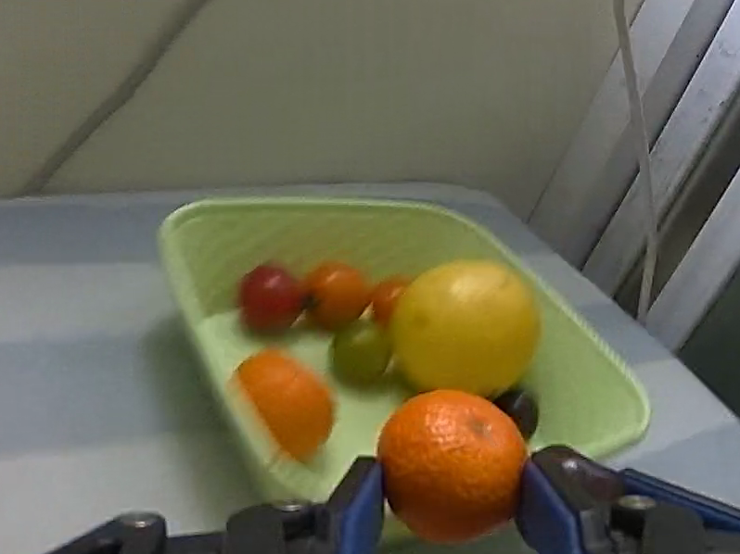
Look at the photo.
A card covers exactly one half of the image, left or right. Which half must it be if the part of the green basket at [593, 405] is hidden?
right

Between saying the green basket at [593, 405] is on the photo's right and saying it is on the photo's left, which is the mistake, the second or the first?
the second

